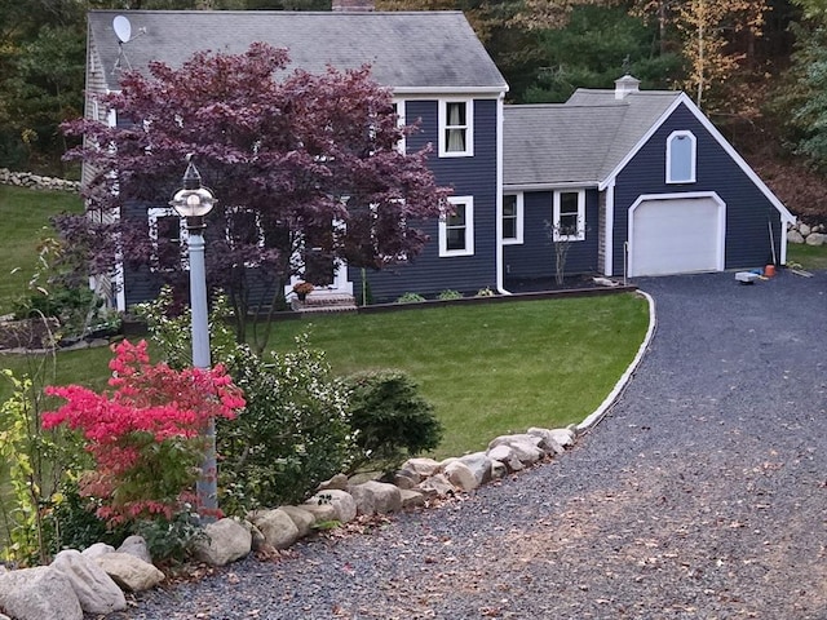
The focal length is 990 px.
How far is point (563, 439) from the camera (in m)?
11.91
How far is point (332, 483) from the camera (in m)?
9.44
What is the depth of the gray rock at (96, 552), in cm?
677.7
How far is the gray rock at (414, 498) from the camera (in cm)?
940.6
